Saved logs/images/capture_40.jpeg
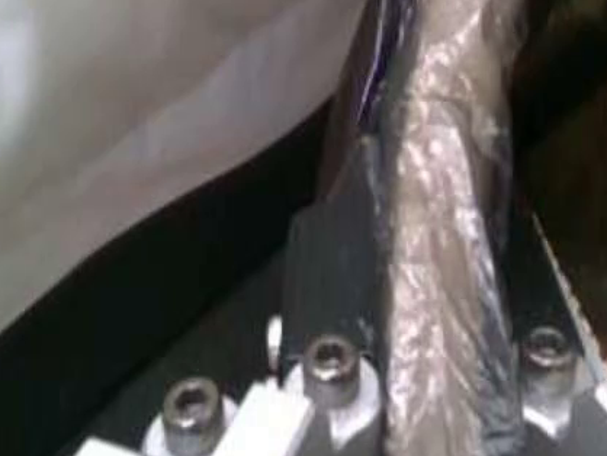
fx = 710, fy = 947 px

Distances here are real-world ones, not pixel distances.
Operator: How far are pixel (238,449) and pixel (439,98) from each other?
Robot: 2.0 inches
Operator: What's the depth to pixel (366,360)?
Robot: 4.1 inches
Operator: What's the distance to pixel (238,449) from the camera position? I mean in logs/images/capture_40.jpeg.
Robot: 3.4 inches
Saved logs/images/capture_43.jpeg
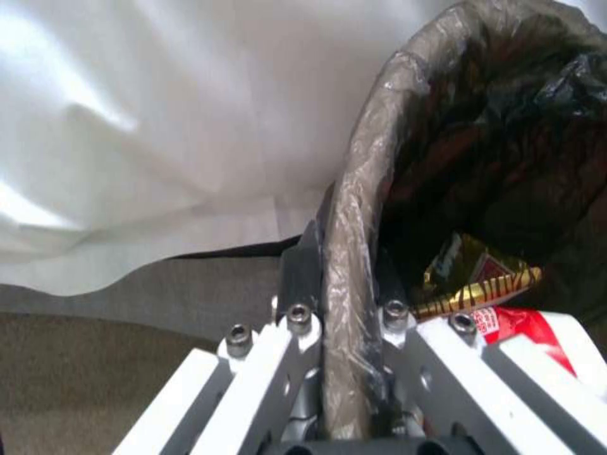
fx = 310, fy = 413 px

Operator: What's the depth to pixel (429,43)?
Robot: 5.0 inches
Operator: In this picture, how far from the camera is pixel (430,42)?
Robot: 5.0 inches
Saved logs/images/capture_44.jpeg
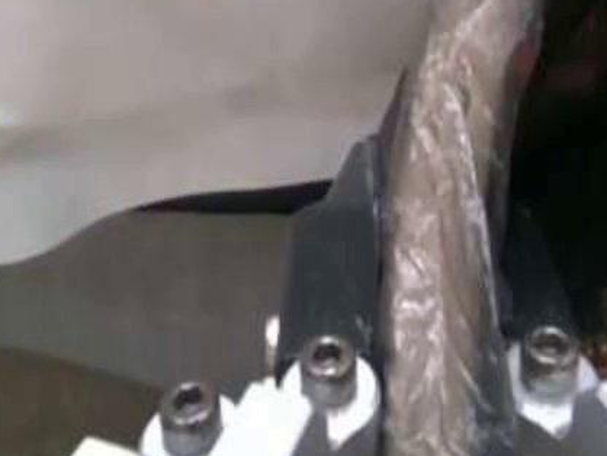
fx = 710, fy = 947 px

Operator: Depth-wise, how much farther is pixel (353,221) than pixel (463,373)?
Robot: 0.9 inches
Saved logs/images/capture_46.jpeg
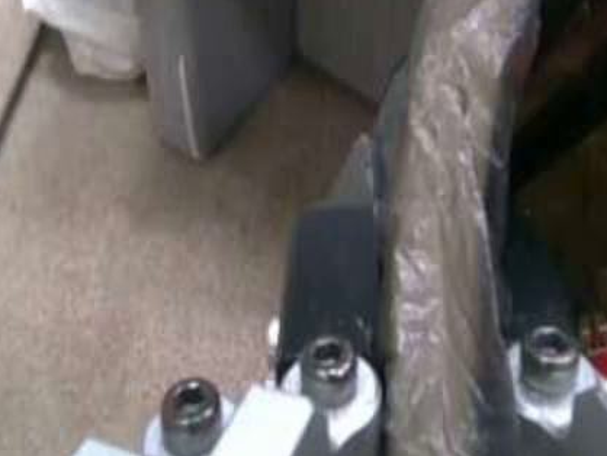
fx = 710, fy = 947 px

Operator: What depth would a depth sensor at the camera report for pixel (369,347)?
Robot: 4.1 inches
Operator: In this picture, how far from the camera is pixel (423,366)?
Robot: 3.8 inches
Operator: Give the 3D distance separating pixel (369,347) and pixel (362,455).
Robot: 0.5 inches
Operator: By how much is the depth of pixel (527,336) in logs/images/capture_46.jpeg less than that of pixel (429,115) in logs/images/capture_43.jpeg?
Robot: 1.6 inches
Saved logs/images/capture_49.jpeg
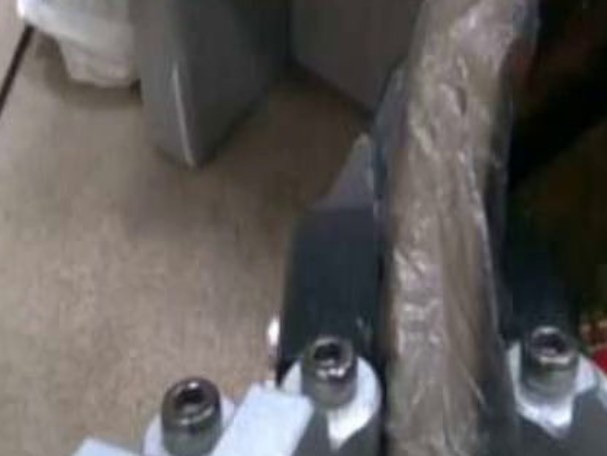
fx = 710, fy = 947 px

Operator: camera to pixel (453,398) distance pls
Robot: 3.8 inches
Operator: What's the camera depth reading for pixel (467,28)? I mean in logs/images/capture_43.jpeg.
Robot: 5.1 inches
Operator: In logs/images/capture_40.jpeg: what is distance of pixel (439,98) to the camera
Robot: 4.3 inches
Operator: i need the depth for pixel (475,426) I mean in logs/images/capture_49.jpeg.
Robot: 3.8 inches
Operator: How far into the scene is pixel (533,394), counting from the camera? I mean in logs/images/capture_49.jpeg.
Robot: 3.9 inches
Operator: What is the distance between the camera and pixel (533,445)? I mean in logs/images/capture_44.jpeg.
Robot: 3.8 inches
